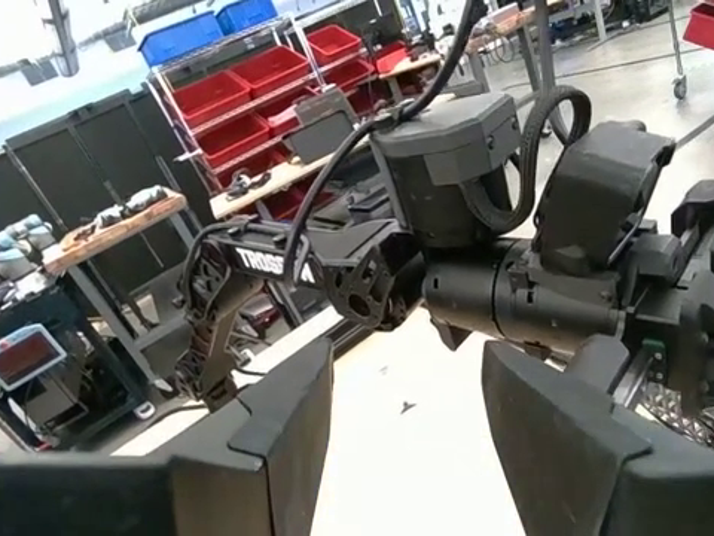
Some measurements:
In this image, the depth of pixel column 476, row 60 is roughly 3.53 meters.
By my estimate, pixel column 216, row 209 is 3.16 meters from the camera.
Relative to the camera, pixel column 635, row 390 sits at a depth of 0.18 meters.
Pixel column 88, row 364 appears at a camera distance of 2.72 meters.
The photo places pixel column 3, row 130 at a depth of 3.99 meters.
